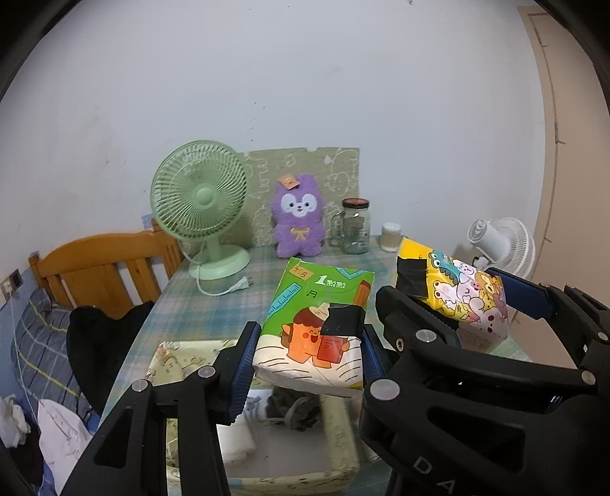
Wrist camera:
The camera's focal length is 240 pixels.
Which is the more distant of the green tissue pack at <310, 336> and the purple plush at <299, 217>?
The purple plush.
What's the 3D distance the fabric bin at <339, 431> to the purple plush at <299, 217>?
50 centimeters.
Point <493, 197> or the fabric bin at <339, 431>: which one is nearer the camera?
The fabric bin at <339, 431>.
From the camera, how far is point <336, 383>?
9 centimeters.
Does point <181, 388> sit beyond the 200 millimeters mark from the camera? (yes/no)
No.
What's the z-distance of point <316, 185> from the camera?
62 centimeters.
